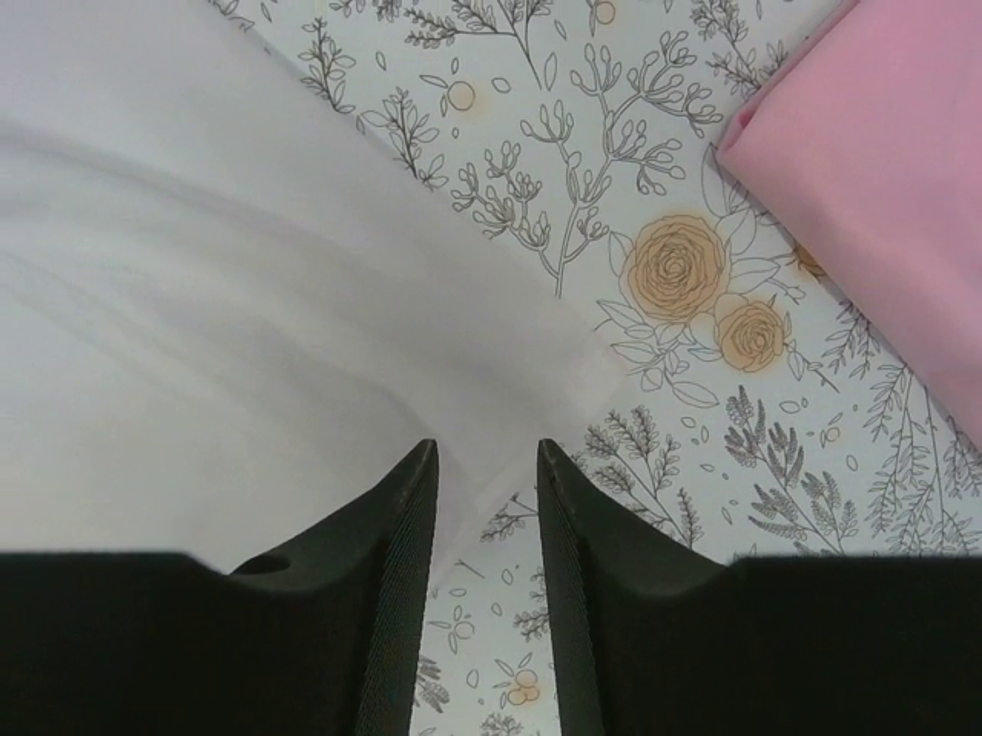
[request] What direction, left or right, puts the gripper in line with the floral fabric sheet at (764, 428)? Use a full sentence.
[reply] With respect to the fingers, the floral fabric sheet is located on the right.
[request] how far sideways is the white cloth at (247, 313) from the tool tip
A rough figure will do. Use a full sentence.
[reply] The side-to-side move that centers the gripper on the white cloth is 8 centimeters to the left.
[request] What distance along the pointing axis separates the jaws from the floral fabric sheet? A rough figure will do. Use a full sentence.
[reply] Measured along the approach axis, the fingertips are short of the floral fabric sheet by 6 centimeters.
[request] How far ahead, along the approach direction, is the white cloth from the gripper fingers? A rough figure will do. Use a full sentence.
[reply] Along the gripper's pointing direction, the white cloth lies ahead of the fingertips by 7 centimeters.
